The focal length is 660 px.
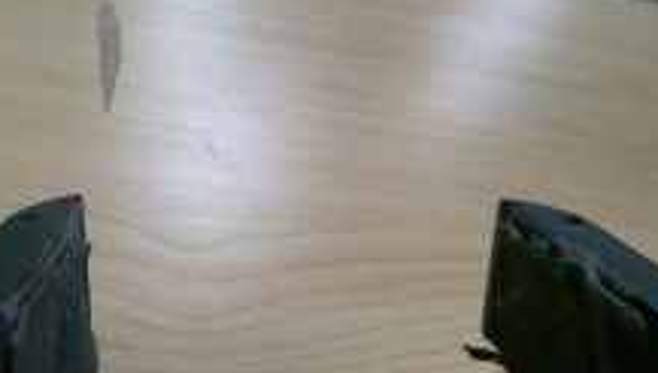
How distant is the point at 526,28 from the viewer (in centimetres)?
45.1

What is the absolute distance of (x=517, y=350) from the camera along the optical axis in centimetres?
10.5

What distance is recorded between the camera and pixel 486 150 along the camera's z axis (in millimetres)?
292

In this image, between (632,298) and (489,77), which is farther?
(489,77)

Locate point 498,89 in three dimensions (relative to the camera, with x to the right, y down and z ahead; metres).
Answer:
(0.083, -0.048, 0.351)

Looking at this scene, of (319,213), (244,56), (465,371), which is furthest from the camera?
(244,56)

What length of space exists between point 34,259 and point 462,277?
0.526ft

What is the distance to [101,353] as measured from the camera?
0.466 ft

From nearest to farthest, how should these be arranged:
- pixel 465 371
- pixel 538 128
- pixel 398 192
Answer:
pixel 465 371
pixel 398 192
pixel 538 128

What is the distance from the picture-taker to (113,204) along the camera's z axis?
18.2 cm

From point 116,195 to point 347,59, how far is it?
16.2 centimetres

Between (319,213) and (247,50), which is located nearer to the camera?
(319,213)

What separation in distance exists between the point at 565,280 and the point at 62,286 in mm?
67

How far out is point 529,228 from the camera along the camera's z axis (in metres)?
0.102

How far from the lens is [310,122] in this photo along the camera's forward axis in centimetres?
26.0

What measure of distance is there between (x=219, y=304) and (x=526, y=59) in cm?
29.3

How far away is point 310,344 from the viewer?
168 mm

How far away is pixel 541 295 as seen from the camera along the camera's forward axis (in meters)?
0.098

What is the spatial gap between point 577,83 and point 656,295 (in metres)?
0.340

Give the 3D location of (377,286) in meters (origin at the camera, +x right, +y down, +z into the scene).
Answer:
(0.014, 0.030, 0.196)

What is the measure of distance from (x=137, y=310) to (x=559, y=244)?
101 millimetres

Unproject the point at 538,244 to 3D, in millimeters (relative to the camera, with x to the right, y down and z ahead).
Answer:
(29, 8, 99)

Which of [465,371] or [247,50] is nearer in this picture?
[465,371]
